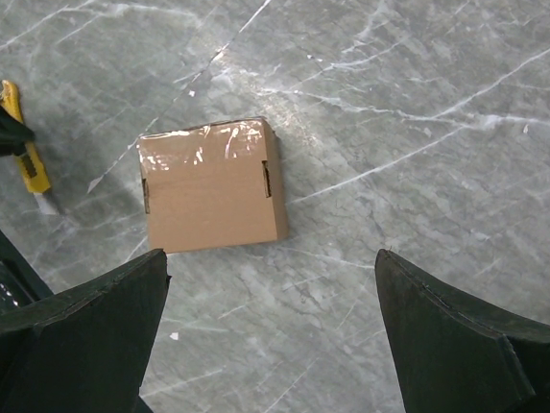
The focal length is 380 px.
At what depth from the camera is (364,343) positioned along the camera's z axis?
34.9cm

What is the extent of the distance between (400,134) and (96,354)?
0.32 m

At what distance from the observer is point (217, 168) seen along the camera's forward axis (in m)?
0.31

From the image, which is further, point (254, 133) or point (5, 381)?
point (254, 133)

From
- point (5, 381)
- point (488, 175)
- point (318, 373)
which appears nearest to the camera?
point (5, 381)

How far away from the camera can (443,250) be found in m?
0.34

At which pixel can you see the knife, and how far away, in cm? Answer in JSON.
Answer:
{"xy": [27, 160], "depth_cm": 40.5}

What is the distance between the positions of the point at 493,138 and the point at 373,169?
4.31 inches

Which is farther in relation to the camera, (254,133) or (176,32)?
(176,32)

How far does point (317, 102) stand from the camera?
36.1 cm

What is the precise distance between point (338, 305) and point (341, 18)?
27.2 cm

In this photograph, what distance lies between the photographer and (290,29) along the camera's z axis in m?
0.37

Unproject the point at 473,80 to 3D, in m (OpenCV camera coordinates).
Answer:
(0.180, -0.115, 0.337)

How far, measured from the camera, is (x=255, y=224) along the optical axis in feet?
1.00

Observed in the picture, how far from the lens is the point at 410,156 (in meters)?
0.34

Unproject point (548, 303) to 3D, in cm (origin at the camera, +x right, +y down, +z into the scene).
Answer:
(24.2, 8.5, 32.4)

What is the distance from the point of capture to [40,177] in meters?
0.41

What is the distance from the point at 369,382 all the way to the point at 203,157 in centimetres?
25.5
